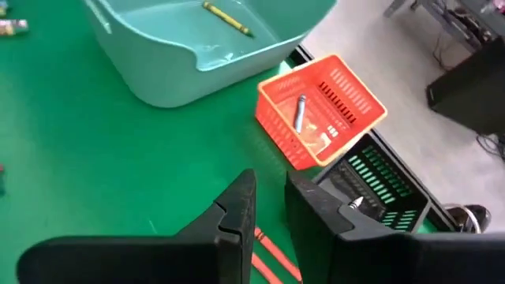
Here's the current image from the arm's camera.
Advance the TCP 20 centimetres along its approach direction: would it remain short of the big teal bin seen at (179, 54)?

no

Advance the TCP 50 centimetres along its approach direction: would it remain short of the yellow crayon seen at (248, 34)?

no

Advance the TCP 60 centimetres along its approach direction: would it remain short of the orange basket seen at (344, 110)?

no

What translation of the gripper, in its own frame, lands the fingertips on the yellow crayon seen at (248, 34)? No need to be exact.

left by 1 inch, up by 3 inches, forward by 13 inches

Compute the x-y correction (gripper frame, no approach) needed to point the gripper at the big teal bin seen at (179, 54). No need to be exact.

left by 3 inches, up by 2 inches

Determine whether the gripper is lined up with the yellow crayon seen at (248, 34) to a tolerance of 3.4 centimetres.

no

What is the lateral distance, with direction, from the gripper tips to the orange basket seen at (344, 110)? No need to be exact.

right by 5 inches

